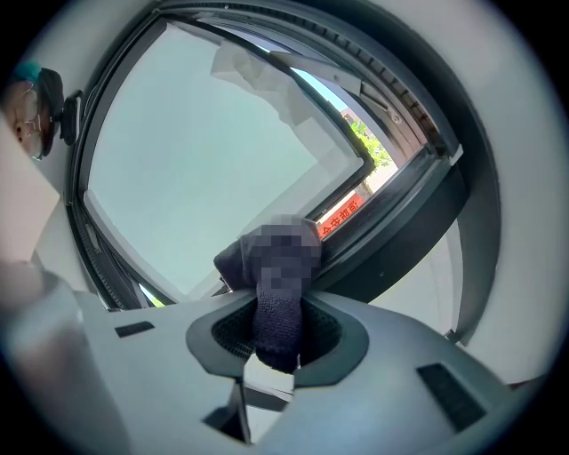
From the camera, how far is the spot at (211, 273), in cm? The spot at (211, 273) sits about 37.3 cm away.
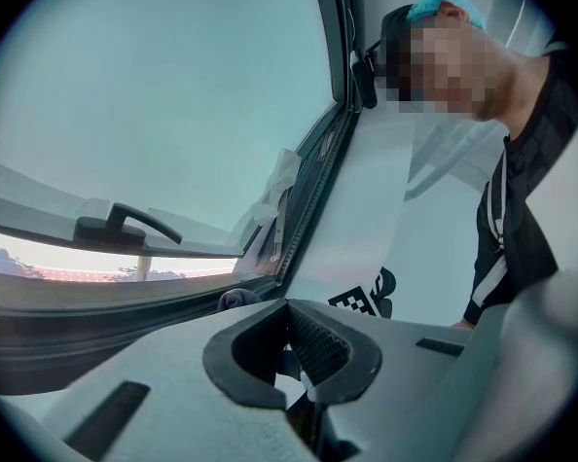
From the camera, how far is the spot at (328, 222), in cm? The spot at (328, 222) sits about 51.4 cm away.
